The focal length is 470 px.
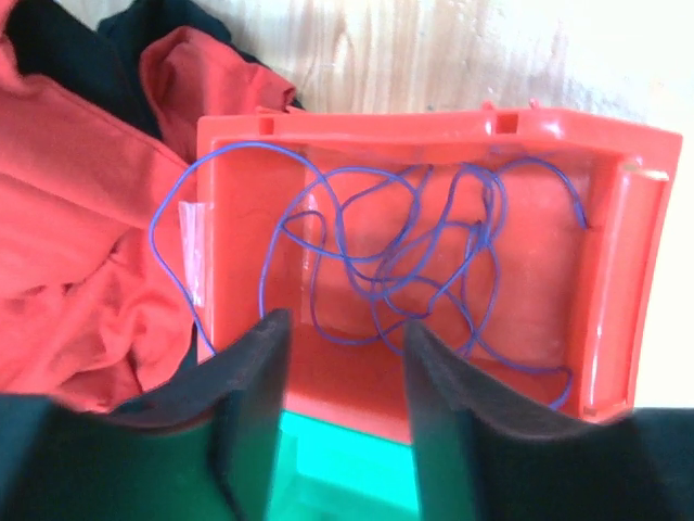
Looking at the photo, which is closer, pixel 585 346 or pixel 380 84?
pixel 585 346

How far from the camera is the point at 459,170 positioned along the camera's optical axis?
0.734ft

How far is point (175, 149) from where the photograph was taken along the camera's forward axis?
0.259 m

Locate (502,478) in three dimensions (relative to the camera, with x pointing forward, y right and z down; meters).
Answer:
(0.053, 0.018, 0.025)

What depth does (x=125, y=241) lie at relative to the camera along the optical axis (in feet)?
0.928

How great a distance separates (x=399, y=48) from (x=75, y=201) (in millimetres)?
163

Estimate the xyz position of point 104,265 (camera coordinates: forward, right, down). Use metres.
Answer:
(0.283, -0.147, 0.003)

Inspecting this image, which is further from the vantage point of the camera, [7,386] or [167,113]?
[7,386]

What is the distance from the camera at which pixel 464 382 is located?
3.54 inches

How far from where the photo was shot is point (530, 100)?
211 mm

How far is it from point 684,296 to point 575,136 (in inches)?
4.27

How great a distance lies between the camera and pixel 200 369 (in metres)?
0.095

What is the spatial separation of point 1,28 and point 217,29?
0.130 m

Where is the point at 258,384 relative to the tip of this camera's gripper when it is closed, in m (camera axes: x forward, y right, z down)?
(-0.052, -0.018, 0.006)

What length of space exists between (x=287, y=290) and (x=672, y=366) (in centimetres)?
18.7

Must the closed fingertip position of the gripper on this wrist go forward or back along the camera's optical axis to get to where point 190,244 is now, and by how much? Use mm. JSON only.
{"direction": "forward", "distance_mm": 53}

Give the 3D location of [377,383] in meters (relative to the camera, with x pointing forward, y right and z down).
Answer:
(0.204, 0.013, 0.054)

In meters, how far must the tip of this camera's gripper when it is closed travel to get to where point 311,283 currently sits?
0.120

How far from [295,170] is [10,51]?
13.3 cm

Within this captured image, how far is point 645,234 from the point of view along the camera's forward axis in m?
0.172

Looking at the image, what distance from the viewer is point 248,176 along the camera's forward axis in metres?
0.213

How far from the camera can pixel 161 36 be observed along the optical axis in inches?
10.52

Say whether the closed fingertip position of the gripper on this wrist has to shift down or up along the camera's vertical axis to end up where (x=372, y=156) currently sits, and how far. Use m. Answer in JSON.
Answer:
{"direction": "up", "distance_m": 0.068}

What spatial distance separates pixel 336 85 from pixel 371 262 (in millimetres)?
95

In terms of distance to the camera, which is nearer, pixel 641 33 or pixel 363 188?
pixel 641 33

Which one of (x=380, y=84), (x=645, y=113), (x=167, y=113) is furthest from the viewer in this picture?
(x=167, y=113)

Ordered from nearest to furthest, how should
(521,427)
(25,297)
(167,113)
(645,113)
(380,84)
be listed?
(521,427)
(645,113)
(380,84)
(167,113)
(25,297)
